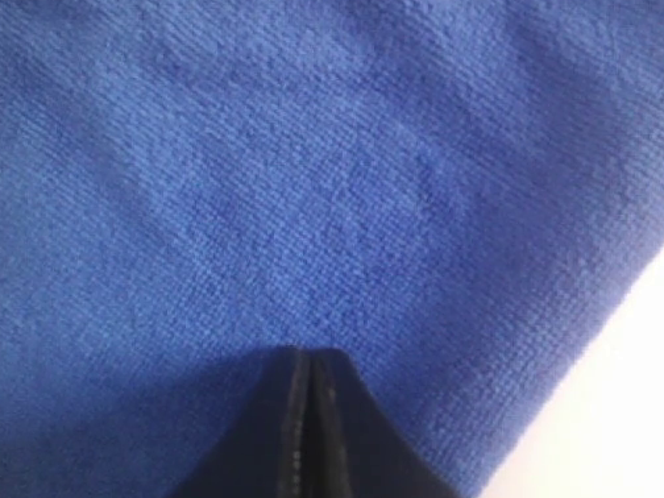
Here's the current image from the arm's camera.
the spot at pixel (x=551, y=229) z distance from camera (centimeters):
11.7
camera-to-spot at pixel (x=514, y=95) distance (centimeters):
11.8
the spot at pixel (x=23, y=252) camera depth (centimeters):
12.3
